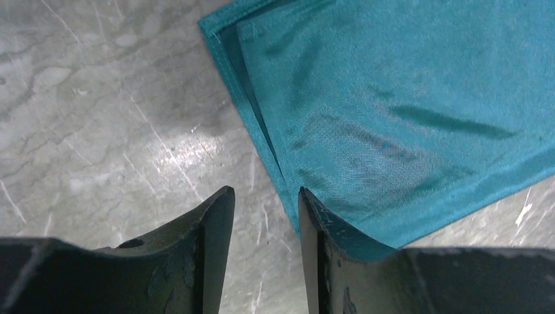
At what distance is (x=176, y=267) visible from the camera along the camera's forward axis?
0.063 meters

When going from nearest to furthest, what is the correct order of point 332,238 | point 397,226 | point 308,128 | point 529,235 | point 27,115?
1. point 332,238
2. point 27,115
3. point 308,128
4. point 397,226
5. point 529,235

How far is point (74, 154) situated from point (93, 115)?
2.7cm

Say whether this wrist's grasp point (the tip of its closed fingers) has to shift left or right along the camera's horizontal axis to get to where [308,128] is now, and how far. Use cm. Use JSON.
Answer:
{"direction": "right", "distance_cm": 2.8}

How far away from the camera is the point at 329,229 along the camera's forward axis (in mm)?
89

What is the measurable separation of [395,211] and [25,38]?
278 mm

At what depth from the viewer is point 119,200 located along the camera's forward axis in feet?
0.589

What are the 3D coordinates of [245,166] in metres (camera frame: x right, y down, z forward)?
(-0.022, 0.005, 0.193)

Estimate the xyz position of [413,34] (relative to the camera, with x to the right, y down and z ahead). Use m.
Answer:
(0.087, -0.079, 0.178)

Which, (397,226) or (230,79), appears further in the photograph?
(397,226)

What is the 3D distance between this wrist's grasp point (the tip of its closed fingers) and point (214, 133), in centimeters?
5.3

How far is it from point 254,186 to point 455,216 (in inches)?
8.67

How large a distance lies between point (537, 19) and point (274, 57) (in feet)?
0.636

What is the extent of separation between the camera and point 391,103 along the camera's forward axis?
0.200 meters

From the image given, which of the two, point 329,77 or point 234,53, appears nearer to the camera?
point 234,53

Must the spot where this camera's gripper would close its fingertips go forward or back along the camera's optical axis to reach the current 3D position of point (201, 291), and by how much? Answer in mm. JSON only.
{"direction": "back", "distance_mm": 67}

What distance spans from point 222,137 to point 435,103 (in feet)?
0.522

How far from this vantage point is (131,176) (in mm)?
174

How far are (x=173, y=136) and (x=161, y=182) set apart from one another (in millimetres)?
33

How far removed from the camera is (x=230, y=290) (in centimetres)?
25.2

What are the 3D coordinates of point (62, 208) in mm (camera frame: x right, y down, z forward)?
(-132, 31, 172)

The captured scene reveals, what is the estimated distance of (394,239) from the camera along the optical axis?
0.909ft

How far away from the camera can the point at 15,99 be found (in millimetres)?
137

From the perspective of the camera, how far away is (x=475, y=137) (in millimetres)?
241

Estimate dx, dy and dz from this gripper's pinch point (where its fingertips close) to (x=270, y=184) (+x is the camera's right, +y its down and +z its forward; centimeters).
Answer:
(0.2, 0.1, 5.7)

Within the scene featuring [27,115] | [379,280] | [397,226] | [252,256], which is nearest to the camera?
[379,280]
